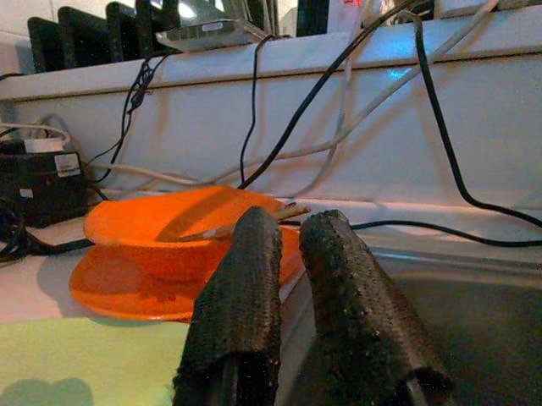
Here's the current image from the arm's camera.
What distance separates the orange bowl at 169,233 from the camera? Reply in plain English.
Estimated at 14.4 in.
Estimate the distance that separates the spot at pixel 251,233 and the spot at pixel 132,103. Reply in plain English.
~15.8 in
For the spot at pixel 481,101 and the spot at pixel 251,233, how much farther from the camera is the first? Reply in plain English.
10.0 in behind.
